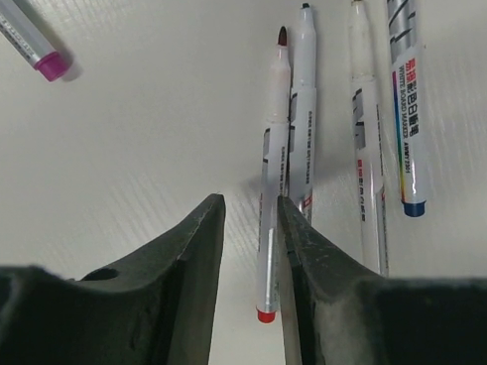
Suppose the blue-ended pen at pixel x=403, y=64 got nudged directly toward the red-ended pen at pixel x=271, y=174. Would it move to the left or right in the image?
Left
From the camera's view, which way should the red-ended pen at pixel x=271, y=174 be slid if it is meant to get closer to the yellowish-tipped pen at pixel x=364, y=124 sideways: right or left?
Right
In standard pixel coordinates, does the magenta-ended pen at pixel x=9, y=15 have a larger x-coordinate than the blue-ended pen at pixel x=403, y=64?
No
Suppose the magenta-ended pen at pixel x=9, y=15 is slid to the left in the camera's view while the gripper stays still. Relative to the gripper, is the magenta-ended pen at pixel x=9, y=15 moving toward it or away from it?
Away from it
